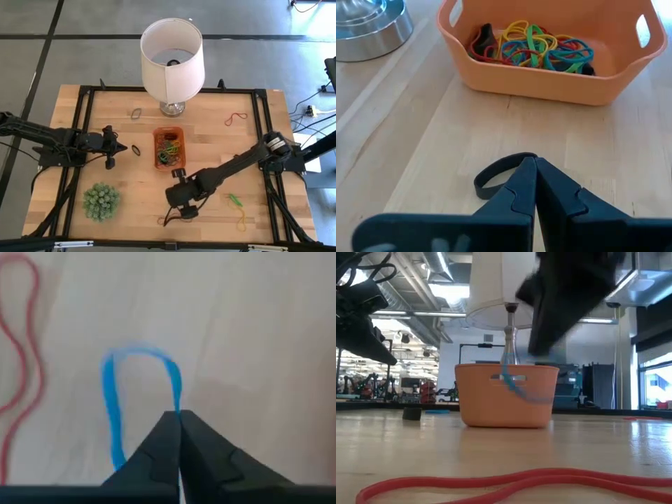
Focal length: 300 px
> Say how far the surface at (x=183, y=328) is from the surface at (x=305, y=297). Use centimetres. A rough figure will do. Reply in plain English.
Close to 8 cm.
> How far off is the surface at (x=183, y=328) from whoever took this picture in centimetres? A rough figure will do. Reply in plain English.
Estimated at 19 cm.
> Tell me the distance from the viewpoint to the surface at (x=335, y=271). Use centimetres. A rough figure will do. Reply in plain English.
I'd say 20 cm.
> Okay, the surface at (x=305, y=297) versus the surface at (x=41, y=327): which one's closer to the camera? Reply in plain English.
Pretty sure it's the surface at (x=41, y=327).
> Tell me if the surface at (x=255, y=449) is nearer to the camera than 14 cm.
no
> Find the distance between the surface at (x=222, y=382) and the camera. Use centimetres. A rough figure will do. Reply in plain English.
It's about 19 cm away.
